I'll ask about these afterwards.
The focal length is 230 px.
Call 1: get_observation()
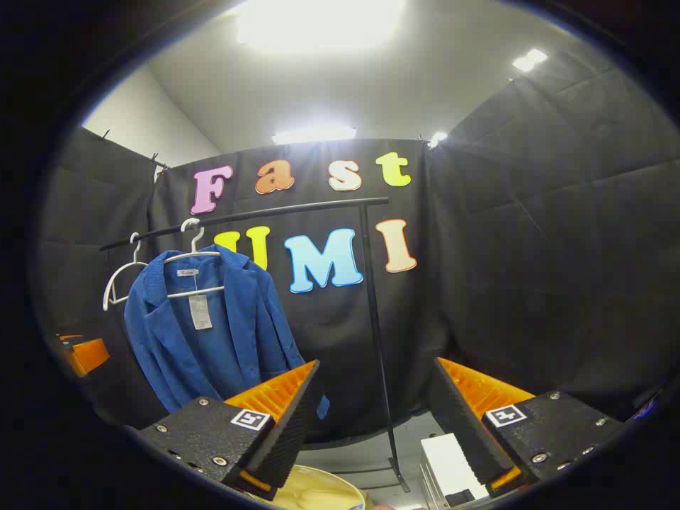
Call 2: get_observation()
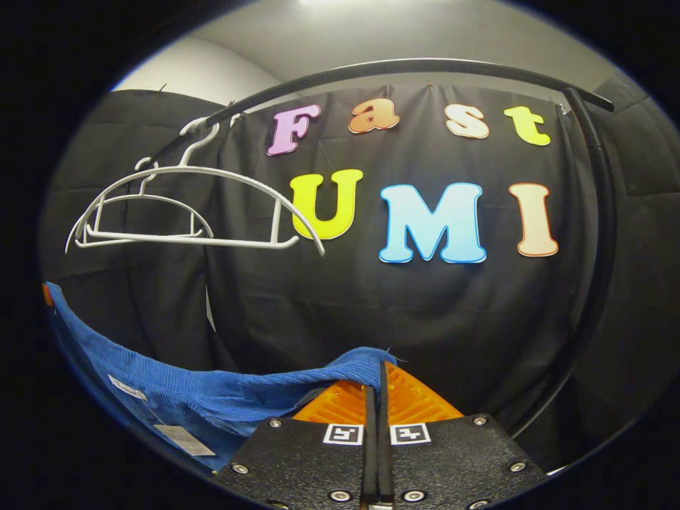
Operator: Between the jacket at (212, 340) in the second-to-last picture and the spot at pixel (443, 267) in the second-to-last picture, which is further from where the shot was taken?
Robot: the spot at pixel (443, 267) in the second-to-last picture
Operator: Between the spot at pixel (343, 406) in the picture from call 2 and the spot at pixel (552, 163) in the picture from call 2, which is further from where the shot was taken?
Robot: the spot at pixel (552, 163) in the picture from call 2
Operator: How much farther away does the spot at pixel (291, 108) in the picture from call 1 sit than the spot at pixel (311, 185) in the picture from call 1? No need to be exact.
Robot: 43 inches
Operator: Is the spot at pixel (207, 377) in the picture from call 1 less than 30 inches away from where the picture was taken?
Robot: yes
